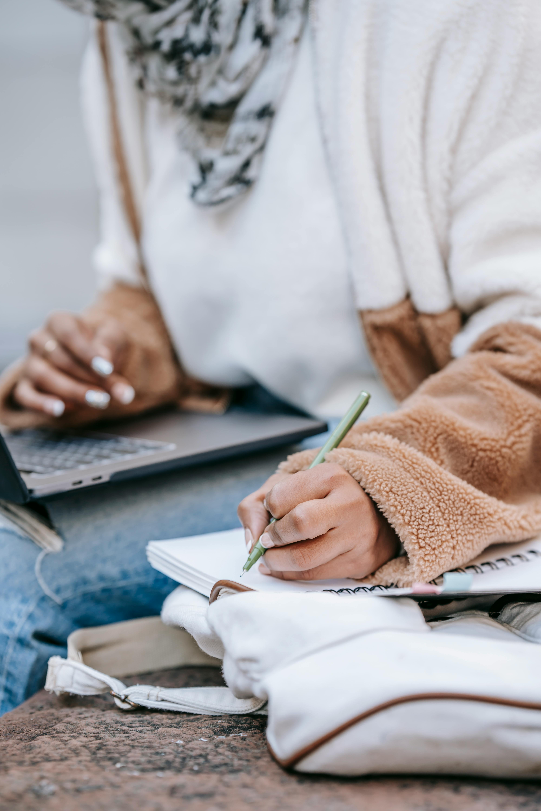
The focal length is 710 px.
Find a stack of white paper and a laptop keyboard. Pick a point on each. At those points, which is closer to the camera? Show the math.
Stack of white paper: at (221, 564), depth ≈ 40.3 cm
Laptop keyboard: at (74, 451), depth ≈ 59.4 cm
Depths: 40.3 < 59.4
Closer to the camera: stack of white paper
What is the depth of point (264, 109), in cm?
56.6
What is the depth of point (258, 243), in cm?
59.0
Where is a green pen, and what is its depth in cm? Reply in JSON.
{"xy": [318, 460], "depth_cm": 41.8}
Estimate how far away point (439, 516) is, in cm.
38.9
